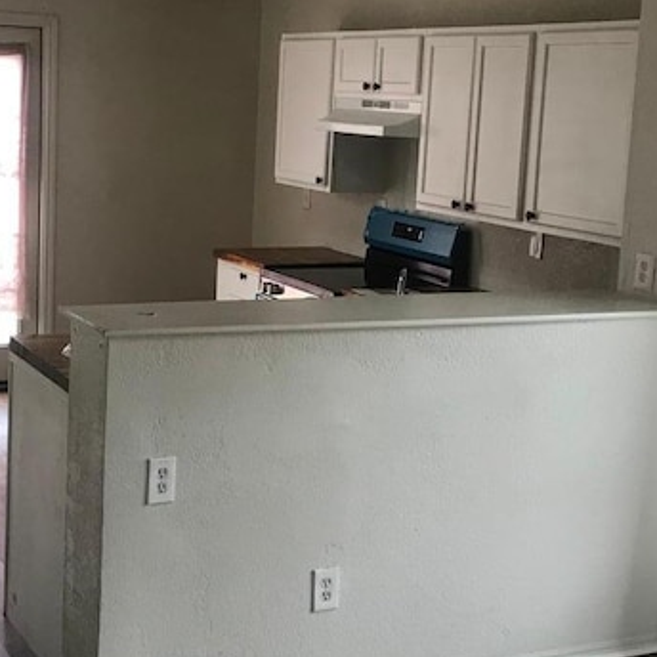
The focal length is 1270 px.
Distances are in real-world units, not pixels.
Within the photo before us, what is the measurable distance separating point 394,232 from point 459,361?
7.50 ft

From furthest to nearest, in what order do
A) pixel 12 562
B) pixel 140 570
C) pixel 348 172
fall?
pixel 348 172
pixel 12 562
pixel 140 570

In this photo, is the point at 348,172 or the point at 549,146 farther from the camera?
the point at 348,172

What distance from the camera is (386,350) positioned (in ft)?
11.8

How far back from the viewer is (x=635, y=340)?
4.00 metres

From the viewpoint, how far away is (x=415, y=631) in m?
3.82

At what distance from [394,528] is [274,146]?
155 inches

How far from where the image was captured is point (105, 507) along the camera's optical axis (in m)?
3.27

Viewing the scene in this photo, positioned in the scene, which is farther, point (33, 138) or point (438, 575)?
point (33, 138)

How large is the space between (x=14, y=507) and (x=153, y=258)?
11.0ft

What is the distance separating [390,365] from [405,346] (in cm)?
7

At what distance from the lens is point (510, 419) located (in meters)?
3.84

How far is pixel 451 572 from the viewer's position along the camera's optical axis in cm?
384

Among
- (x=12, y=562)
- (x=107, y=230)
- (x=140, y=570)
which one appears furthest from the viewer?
(x=107, y=230)

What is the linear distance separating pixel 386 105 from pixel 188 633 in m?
2.87

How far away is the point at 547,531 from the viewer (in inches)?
157

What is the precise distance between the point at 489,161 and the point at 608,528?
1.56m

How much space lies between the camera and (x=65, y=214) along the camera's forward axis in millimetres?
6991

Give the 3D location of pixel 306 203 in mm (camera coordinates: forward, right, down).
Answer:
(6942, -121, -684)

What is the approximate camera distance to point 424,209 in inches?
217

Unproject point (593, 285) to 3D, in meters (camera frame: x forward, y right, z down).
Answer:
(4.96, 1.01, -0.17)

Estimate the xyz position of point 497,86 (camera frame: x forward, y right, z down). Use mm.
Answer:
(4904, 643, -924)

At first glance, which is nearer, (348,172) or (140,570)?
(140,570)
